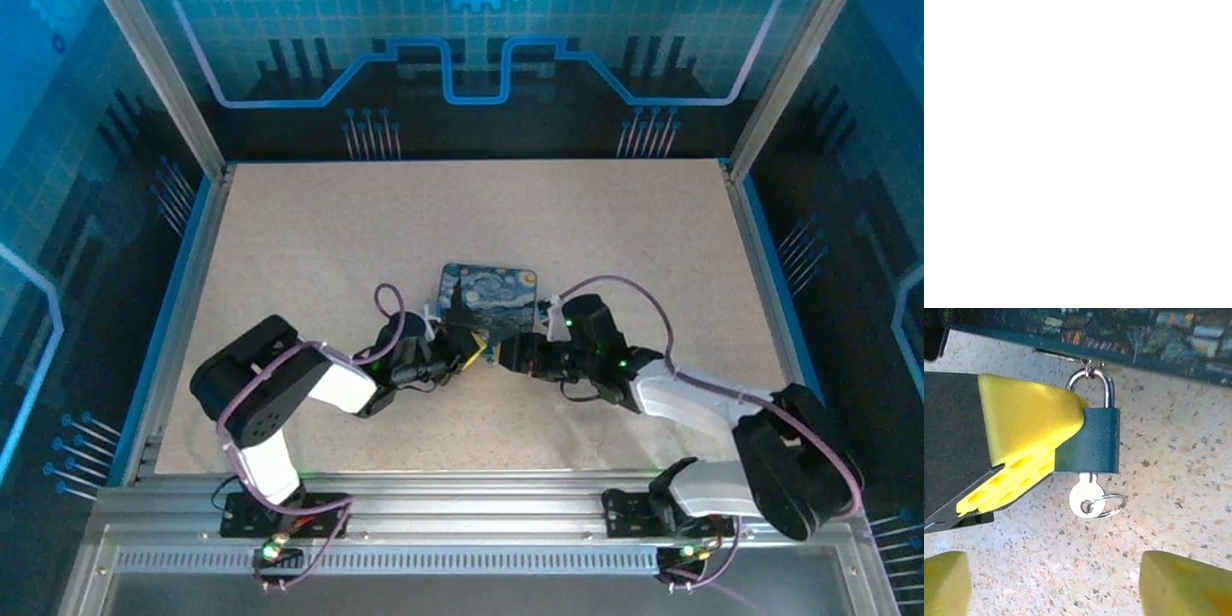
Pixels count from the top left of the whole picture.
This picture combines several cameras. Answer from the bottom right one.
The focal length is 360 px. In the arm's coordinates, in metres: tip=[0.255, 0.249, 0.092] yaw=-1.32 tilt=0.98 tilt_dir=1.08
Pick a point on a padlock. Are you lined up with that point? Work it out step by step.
Padlock: pixel (1095, 443)
Spot straight below the gripper: (1200, 536)
Offset right in the picture ≈ -0.014 m
Offset up in the picture ≈ 0.037 m
Picture right, in the arm's axes = (cos(yaw), sin(yaw)) = (cos(-1.32), sin(-1.32)) = (0.248, -0.969)
Picture up, in the arm's axes = (-sin(yaw), cos(yaw)) = (0.969, 0.248)
Move = offset right × picture right + offset up × picture up = -0.014 × (0.248, -0.969) + 0.037 × (0.969, 0.248) = (0.032, 0.023) m
Target = tip + move = (0.255, 0.249) + (0.032, 0.023) = (0.287, 0.272) m
Distance to move = √(0.032² + 0.023²) = 0.039 m
Lined up (within 0.02 m)? 0.039 ≥ 0.02, so no
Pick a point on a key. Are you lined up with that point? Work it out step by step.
Key: pixel (1084, 496)
Spot straight below the gripper: (1200, 536)
Offset right in the picture ≈ -0.025 m
Offset up in the picture ≈ 0.017 m
Picture right, in the arm's axes = (cos(yaw), sin(yaw)) = (cos(-1.32), sin(-1.32)) = (0.248, -0.969)
Picture up, in the arm's axes = (-sin(yaw), cos(yaw)) = (0.969, 0.248)
Move = offset right × picture right + offset up × picture up = -0.025 × (0.248, -0.969) + 0.017 × (0.969, 0.248) = (0.010, 0.028) m
Target = tip + move = (0.255, 0.249) + (0.010, 0.028) = (0.265, 0.277) m
Distance to move = √(0.010² + 0.028²) = 0.030 m
Lined up (within 0.02 m)? 0.030 ≥ 0.02, so no
